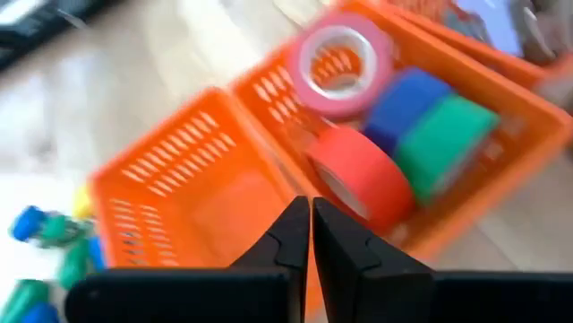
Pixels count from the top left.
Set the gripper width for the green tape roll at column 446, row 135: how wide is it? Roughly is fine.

The real width of the green tape roll at column 446, row 135 is roughly 0.03 m.

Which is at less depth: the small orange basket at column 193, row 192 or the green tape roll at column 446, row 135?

Of the small orange basket at column 193, row 192 and the green tape roll at column 446, row 135, the camera is closer to the green tape roll.

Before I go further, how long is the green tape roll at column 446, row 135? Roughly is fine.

In the real world, the longest dimension of the green tape roll at column 446, row 135 is about 0.05 m.

